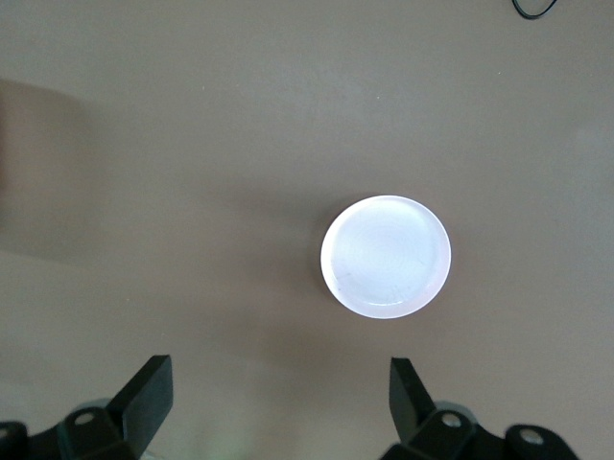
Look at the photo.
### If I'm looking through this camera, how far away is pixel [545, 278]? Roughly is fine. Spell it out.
fifty-four centimetres

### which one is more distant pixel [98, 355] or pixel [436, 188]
pixel [98, 355]

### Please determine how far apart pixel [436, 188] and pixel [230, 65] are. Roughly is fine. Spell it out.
thirty-three centimetres

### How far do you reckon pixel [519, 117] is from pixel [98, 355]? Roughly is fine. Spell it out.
seventy-four centimetres

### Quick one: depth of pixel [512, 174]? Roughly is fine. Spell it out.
fifty-one centimetres

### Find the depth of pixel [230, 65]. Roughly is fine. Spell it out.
fifty centimetres

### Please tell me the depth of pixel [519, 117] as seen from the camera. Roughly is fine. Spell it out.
forty-nine centimetres

